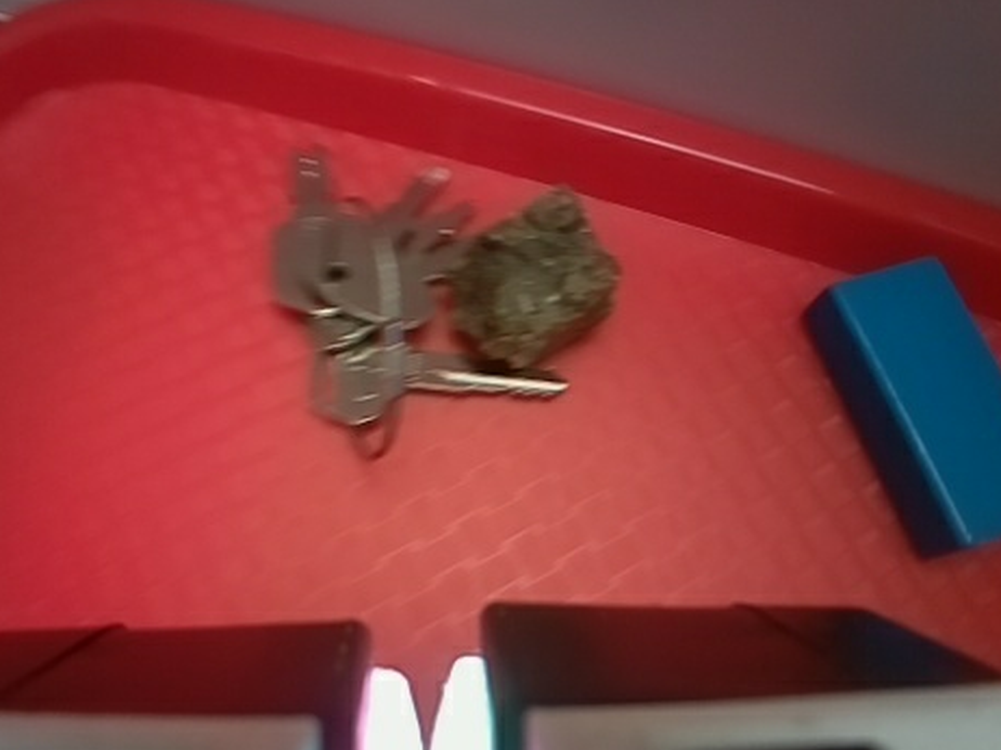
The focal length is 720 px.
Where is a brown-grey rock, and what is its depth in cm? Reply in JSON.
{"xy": [534, 282], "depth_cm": 14.3}
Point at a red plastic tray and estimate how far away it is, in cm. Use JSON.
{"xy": [24, 397], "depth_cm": 16.3}
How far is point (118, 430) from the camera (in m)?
0.160
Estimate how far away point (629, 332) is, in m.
0.166
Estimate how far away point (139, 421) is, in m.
0.161
